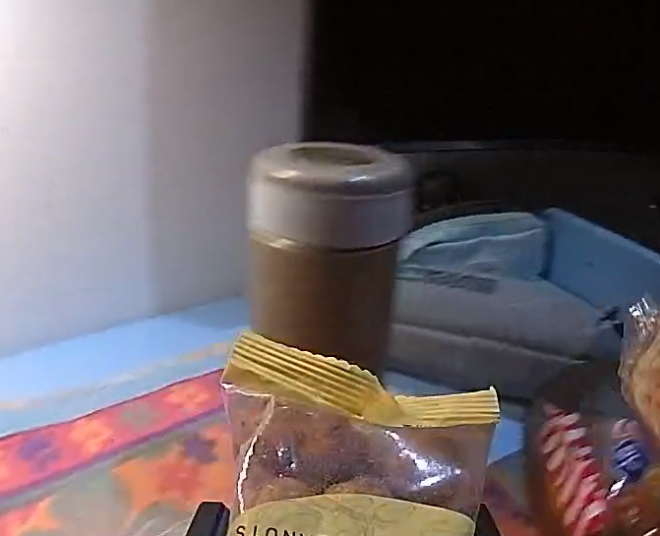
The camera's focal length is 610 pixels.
**Question:** Hey, which is nearer the camera, pixel x=32, y=74 or pixel x=420, y=115?
**Answer:** Pixel x=32, y=74

**Question:** What distance separates pixel x=165, y=344 from the camera? In mm, please. A rough figure will do.
**Answer:** 485 millimetres

**Question:** distance camera pixel x=453, y=510
In mm, please. A rough figure will do.
**Answer:** 103 millimetres

**Question:** Which has the larger depth value, pixel x=97, y=475 or pixel x=38, y=300?
**Answer:** Pixel x=38, y=300

**Question:** How far away does pixel x=47, y=528 sit from the point where this was shot? In mm, please. A rough figure will do.
**Answer:** 293 millimetres

